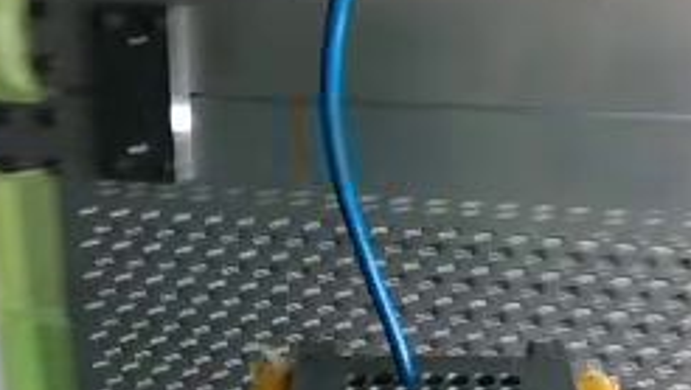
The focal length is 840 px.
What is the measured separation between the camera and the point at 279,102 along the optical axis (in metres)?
0.48

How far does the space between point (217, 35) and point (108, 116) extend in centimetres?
8.2

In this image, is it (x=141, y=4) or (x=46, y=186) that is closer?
(x=141, y=4)

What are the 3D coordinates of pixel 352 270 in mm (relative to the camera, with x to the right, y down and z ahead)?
(4, 44, 494)

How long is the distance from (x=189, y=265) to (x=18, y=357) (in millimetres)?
141

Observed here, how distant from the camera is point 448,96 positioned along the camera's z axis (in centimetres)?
45.9

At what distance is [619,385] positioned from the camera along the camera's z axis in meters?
0.47

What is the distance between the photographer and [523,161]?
45.6cm

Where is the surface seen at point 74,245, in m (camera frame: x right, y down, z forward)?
(-0.165, 0.032, 0.535)

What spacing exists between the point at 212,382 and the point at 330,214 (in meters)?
0.14

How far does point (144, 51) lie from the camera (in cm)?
49.2

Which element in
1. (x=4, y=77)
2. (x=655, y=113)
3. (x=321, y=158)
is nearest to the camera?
(x=655, y=113)

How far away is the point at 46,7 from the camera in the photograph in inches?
19.89

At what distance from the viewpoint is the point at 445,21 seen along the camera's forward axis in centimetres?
45.0

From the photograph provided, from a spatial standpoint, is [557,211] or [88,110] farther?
[88,110]

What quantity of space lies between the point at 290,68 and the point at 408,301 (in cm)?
14.7

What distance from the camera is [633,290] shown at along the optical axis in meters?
0.46
